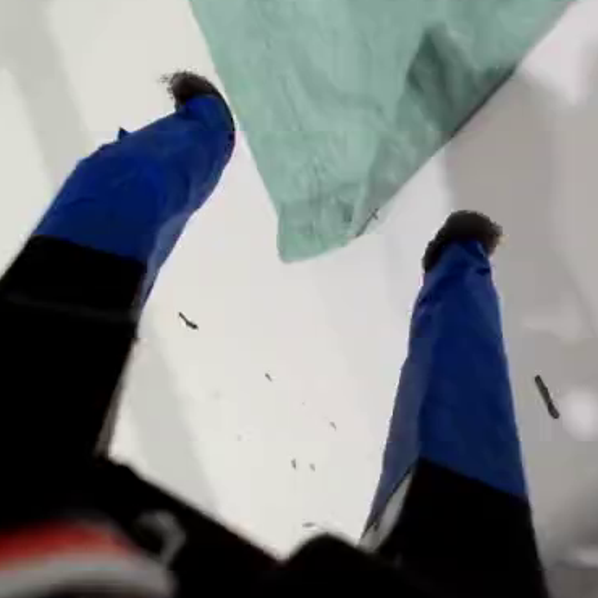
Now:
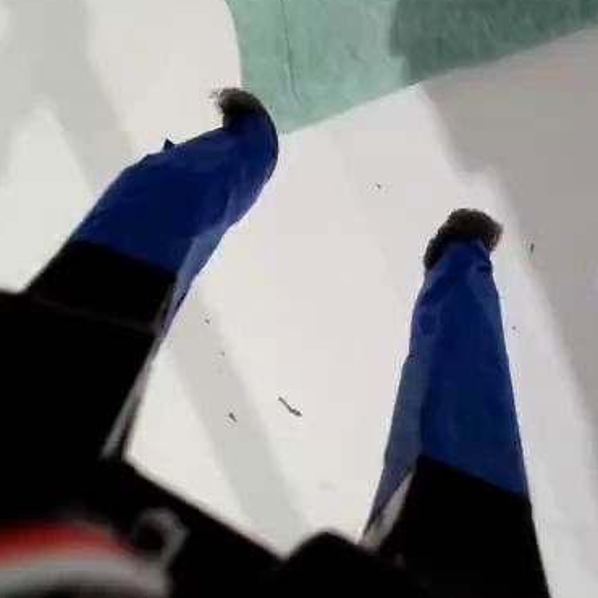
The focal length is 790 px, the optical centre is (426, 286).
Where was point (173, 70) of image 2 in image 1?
[119, 30]
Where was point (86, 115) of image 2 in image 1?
[40, 76]
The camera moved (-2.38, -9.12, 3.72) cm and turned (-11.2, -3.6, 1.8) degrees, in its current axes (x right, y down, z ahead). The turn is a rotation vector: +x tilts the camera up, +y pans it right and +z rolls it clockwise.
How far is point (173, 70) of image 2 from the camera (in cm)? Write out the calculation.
Match in image 1: (119, 30)
Lens distortion: small
Without the rotation = (119, 30) rotated by (11.2, 3.6, -1.8) degrees = (140, -136)
Disparity in y = -136 - 70 = -206 px
Pixels from centre = -136 - 286 = -422 px
Depth = (focal length × move down - pixels from centre × move ahead) / disparity = (790 × (-9.12) - (-422) × 3.72) / (-206) = (-7204.8 - (-1569.84)) / (-206) = -5634.96 / (-206) = 27.4 cm
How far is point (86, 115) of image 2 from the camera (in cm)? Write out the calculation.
Match in image 1: (40, 76)
Lens distortion: small
Without the rotation = (40, 76) rotated by (11.2, 3.6, -1.8) degrees = (65, -79)
Disparity in y = -79 - 115 = -194 px
Pixels from centre = -79 - 286 = -365 px
Depth = (focal length × move down - pixels from centre × move ahead) / disparity = (790 × (-9.12) - (-365) × 3.72) / (-194) = (-7204.8 - (-1357.8)) / (-194) = -5847 / (-194) = 30.1 cm
